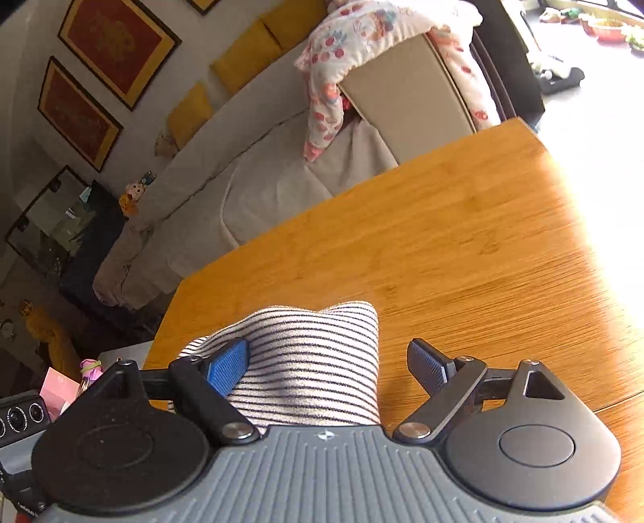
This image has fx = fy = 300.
Question: Camera-to-spot at pixel (211,329) range in inches? Leave out the unit.
Answer: 13.5

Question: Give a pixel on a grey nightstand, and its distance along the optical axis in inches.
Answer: Not in view.

Question: Where in the image do you see the beige sofa, and how far from the camera (in inches)?
Answer: (281,160), 35.4 inches

Question: Estimate the distance between the camera and the flowered blanket. [inches] Leave out the unit.
Answer: 18.7

Question: How far off is the spot at pixel (356,106) from whoever took this picture in inches? Leave out the unit.
Answer: 24.5

